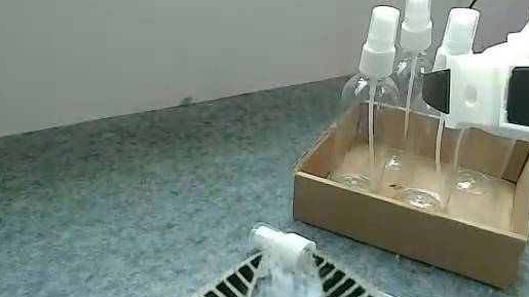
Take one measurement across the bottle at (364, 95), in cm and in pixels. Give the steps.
Real span: about 4.2 cm
Endpoints: (342, 91), (398, 103)
Span in pixels = sqrt((398 - 342)^2 + (103 - 91)^2) = 57 px
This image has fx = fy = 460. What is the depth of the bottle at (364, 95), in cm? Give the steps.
Distance from the camera = focal length * real span / span in pixels = 460 * 4.2 / 57 = 33.9 cm
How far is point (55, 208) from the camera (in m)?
0.335
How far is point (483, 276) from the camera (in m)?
0.297
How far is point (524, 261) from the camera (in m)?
0.324
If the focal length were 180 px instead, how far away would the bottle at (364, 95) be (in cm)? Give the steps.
Distance from the camera = focal length * real span / span in pixels = 180 * 4.2 / 57 = 13.3 cm
